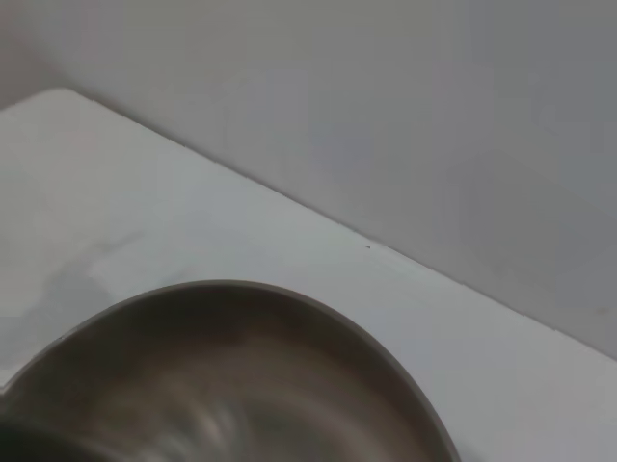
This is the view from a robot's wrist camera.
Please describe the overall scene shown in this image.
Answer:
A dark, round, metallic-looking vessel, resembling a bowl or pan, rests on a white surface and is only partly in view. Behind the surface is a plain grey wall, and the edge where they meet runs diagonally across the image. A dark, blurred shape is visible in the lower left corner.
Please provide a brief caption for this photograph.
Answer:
Round metallic bowl on white surface
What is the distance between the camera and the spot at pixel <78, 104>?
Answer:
The depth is 694 millimeters.
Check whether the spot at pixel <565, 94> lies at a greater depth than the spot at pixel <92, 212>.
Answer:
No.
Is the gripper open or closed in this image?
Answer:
Cannot be determined
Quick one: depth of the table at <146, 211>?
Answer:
About 550 millimeters from the camera.
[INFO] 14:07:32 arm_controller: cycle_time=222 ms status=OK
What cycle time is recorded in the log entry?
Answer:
The recorded cycle time is 222 ms.
